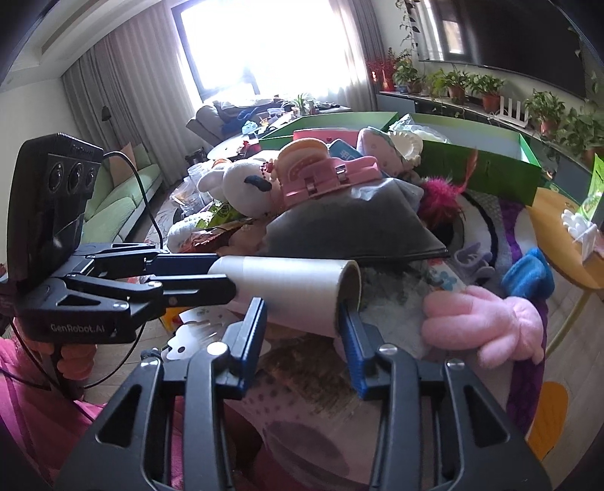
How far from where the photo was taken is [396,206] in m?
0.158

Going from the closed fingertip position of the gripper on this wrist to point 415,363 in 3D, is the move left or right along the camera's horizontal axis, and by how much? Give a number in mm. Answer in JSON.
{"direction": "right", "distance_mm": 37}

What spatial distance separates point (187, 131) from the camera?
84.06 inches

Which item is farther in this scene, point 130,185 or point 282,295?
point 130,185

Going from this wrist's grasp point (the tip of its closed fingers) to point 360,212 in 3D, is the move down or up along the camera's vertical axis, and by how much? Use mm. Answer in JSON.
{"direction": "up", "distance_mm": 61}

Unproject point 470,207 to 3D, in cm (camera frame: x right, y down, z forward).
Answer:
(22.9, -5.4, 25.6)

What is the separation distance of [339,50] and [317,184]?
9.356 ft

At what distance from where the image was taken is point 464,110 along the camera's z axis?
1140 mm

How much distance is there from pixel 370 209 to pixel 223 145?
5.000 feet

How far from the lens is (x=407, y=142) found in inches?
11.40

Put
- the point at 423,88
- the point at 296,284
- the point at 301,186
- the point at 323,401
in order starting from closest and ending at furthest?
the point at 296,284 → the point at 323,401 → the point at 301,186 → the point at 423,88

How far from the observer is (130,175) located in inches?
74.84

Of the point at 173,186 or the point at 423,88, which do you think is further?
the point at 173,186

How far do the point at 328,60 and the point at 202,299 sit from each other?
9.569ft

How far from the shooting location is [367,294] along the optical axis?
155 mm

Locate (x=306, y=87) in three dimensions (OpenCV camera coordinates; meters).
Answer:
(0.028, -1.842, 2.238)

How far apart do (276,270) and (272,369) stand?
94mm

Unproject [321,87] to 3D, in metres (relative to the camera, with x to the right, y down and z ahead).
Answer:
(0.196, -1.859, 2.238)

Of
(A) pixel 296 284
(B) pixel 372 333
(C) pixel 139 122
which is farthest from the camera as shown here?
(C) pixel 139 122

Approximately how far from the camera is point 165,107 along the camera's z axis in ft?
6.174

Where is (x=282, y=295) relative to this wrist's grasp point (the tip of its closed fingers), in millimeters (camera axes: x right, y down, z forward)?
(-12, -12, -15)

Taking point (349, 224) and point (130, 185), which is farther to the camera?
point (130, 185)

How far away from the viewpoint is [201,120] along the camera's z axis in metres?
1.546

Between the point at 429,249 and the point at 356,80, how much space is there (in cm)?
285.0

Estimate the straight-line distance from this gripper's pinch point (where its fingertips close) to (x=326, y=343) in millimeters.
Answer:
60

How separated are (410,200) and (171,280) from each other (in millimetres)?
181

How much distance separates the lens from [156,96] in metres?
1.763
